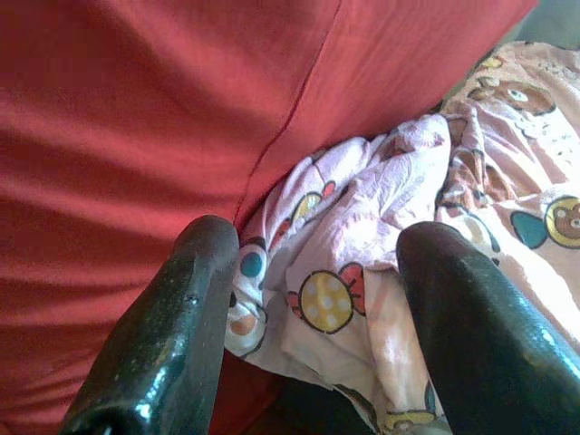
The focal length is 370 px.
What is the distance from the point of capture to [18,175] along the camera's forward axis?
0.481ft

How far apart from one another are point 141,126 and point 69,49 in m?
0.05

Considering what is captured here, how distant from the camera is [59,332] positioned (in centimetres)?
25.3

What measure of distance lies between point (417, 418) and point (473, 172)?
15.76 inches

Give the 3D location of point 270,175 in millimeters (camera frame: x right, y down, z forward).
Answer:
(-23, -48, 404)

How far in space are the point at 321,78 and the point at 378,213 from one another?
0.24 meters

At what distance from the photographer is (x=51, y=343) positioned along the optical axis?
260 mm

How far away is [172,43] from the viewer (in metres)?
0.15

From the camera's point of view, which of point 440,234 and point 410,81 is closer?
point 440,234

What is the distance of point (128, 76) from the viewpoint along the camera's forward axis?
0.479ft

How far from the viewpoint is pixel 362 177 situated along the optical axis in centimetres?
50.4

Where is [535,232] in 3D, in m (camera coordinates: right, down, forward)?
(0.310, 0.017, 0.457)

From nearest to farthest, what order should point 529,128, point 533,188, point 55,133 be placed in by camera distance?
point 55,133
point 533,188
point 529,128

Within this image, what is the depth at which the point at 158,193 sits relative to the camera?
0.22m

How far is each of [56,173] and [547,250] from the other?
0.52 m

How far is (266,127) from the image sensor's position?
0.865 feet

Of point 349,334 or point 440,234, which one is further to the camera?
point 349,334

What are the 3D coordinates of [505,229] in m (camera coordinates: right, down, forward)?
(0.275, 0.014, 0.463)

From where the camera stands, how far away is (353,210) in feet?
1.52

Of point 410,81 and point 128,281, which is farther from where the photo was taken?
point 410,81

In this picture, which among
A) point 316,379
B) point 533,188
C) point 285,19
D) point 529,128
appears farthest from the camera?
point 529,128

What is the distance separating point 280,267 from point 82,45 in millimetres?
344

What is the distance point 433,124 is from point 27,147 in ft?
1.99
